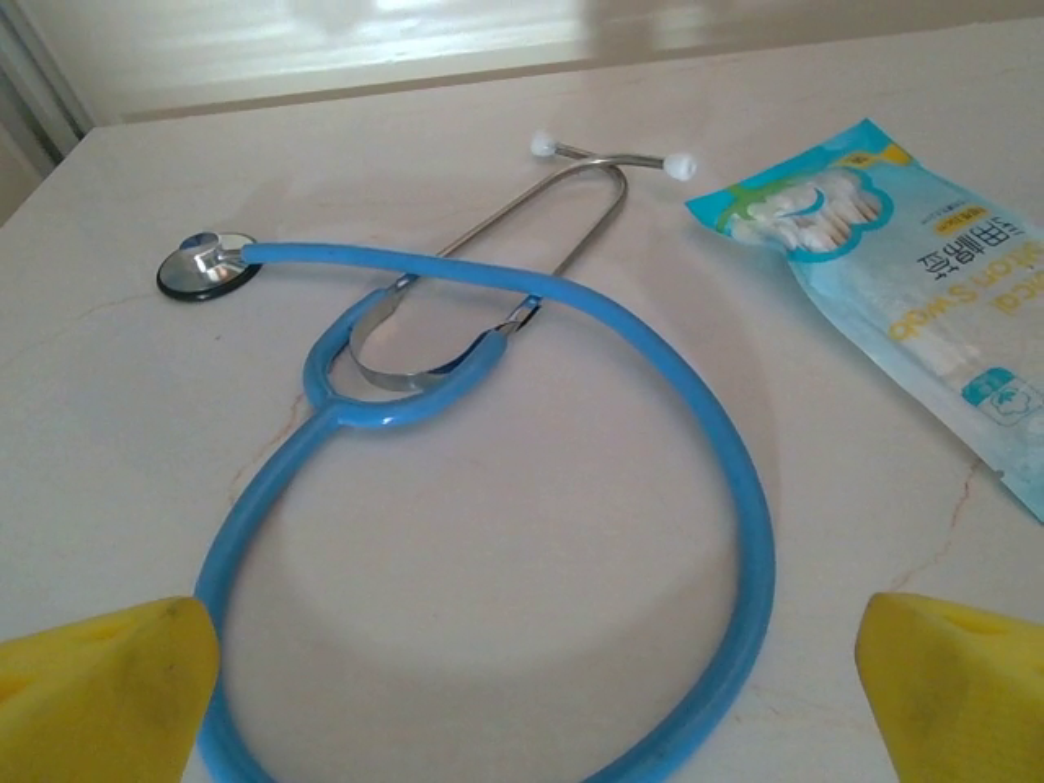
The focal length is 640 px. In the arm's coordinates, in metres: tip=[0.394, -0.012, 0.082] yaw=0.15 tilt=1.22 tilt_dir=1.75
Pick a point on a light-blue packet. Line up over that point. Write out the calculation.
Light-blue packet: at (914, 278)
Going straight down, the gripper lands at: (560, 757)
Gap right in the image ≈ 0.129 m
Gap up in the image ≈ 0.141 m
Image right, in the arm's axes = (cos(yaw), sin(yaw)) = (cos(0.15), sin(0.15)) = (0.989, 0.149)
Image up, in the arm's axes = (-sin(yaw), cos(yaw)) = (-0.149, 0.989)
Move = gap right * image right + gap up * image up = 0.129 * (0.989, 0.149) + 0.141 * (-0.149, 0.989) = (0.107, 0.159) m
Target = tip + move = (0.394, -0.012) + (0.107, 0.159) = (0.501, 0.147) m
Distance to move = sqrt(0.107^2 + 0.159^2) = 0.192 m
Lined up already (within 0.02 m)? 0.192 >= 0.02, so no
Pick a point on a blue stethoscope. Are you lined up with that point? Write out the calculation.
Blue stethoscope: at (490, 327)
Going straight down, the gripper lands at: (560, 757)
Gap right in the image ≈ -0.020 m
Gap up in the image ≈ 0.141 m
Image right, in the arm's axes = (cos(yaw), sin(yaw)) = (cos(0.15), sin(0.15)) = (0.989, 0.149)
Image up, in the arm's axes = (-sin(yaw), cos(yaw)) = (-0.149, 0.989)
Move = gap right * image right + gap up * image up = -0.020 * (0.989, 0.149) + 0.141 * (-0.149, 0.989) = (-0.041, 0.136) m
Target = tip + move = (0.394, -0.012) + (-0.041, 0.136) = (0.353, 0.124) m
Distance to move = sqrt((-0.041)^2 + 0.136^2) = 0.142 m
Lined up (within 0.02 m)? 0.142 >= 0.02, so no
